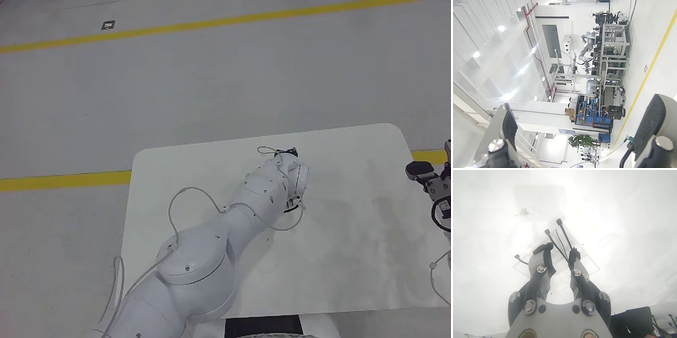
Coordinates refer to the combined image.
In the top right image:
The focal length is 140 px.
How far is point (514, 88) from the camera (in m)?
6.66
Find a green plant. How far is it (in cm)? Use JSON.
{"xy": [580, 140], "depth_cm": 605.3}
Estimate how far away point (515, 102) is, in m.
6.56
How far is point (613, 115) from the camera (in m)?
4.30
